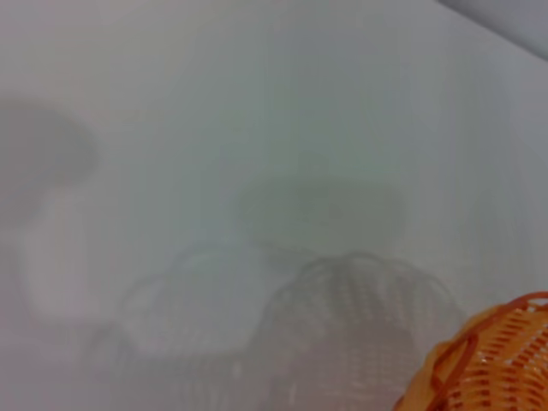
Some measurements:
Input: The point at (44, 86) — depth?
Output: Approx. 8.4 in
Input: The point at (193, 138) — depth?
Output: Approx. 9.7 in
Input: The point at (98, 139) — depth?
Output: Approx. 8.7 in
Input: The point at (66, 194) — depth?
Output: Approx. 8.3 in
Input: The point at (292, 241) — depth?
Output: Approx. 10.6 in
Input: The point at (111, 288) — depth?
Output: Approx. 8.4 in
